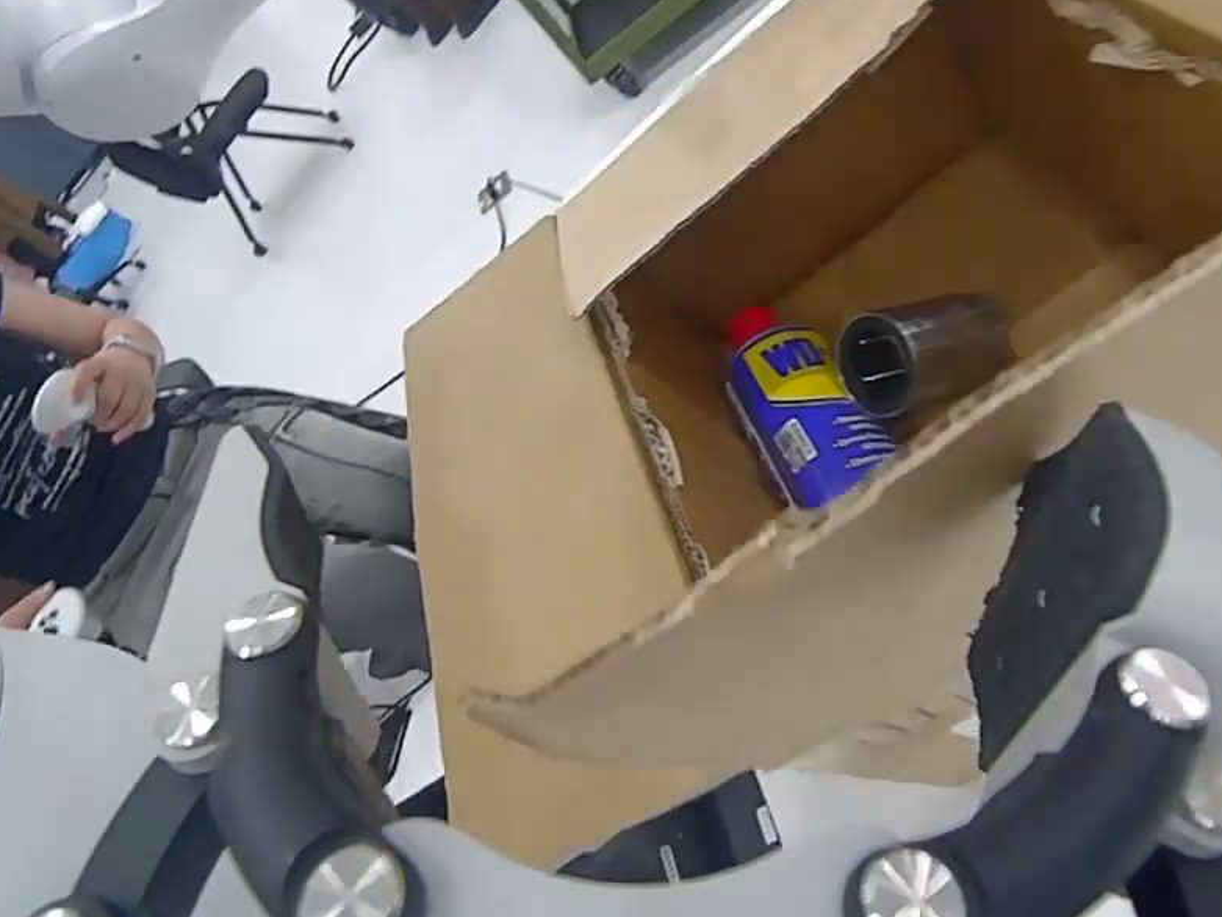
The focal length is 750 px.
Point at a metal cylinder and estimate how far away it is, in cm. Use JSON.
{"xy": [917, 349], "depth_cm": 33.8}
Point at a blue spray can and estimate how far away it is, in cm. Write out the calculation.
Location: (812, 429)
Edges: (748, 436), (839, 373)
Apparent size = sqrt((839 - 748)**2 + (436 - 373)**2) = 111 px
Real size ~ 5.7 cm
Distance from the camera = focal length * real size / apparent size = 750 * 5.7 / 111 = 38.5 cm
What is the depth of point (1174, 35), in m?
0.235
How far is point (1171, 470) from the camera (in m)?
0.083
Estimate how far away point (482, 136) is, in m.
2.252
